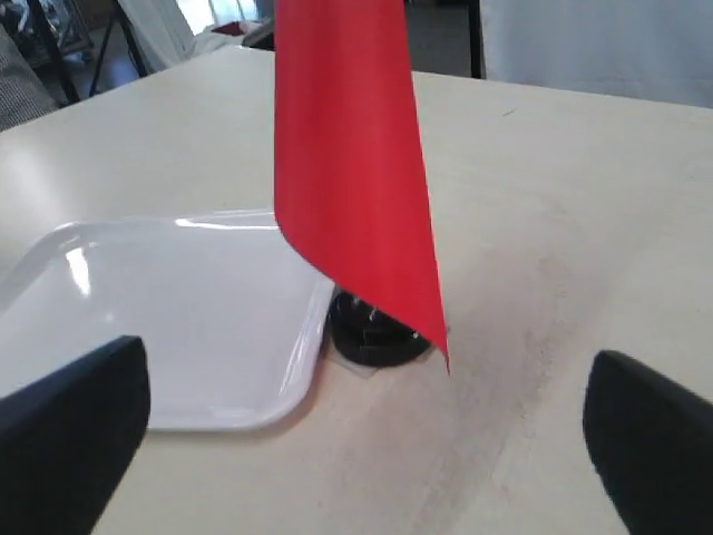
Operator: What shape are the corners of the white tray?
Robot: Rounded
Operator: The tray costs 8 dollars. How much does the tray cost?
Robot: The tray costs 8 dollars.
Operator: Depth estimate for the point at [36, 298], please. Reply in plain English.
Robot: The z-distance from the camera to the point at [36, 298] is 41.8 cm.
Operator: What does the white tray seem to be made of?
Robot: It seems to be made of smooth, shiny plastic.
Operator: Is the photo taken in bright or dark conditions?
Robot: Bright conditions
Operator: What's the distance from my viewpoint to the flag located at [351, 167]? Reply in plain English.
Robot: The z-distance from the camera to the flag located at [351, 167] is 19.0 cm.
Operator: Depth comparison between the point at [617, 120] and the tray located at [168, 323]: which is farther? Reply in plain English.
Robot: Ranking the point at [617, 120] and the tray located at [168, 323] by depth, the farther comes out as the point at [617, 120].
